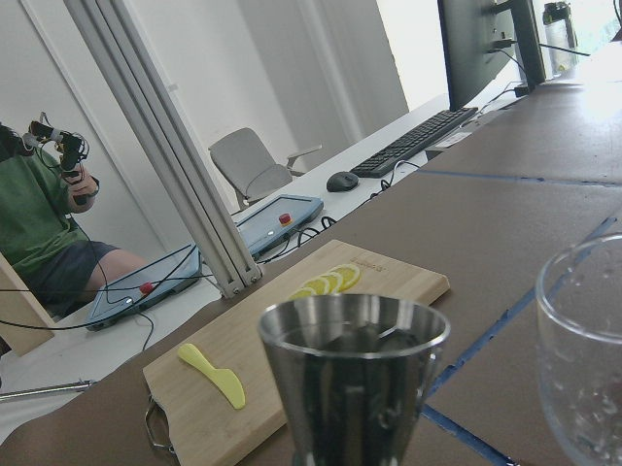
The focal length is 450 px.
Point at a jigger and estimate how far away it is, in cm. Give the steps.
Location: (353, 358)
Endpoints: (275, 380), (430, 380)
Span in pixels = 430 − 275 = 155 px
Actual span ≈ 5.7 cm
Depth = focal length × actual span / span in pixels = 450 × 5.7 / 155 = 16.5 cm
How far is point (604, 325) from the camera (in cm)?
18.4
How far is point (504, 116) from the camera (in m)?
0.943
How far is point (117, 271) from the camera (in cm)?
135.7
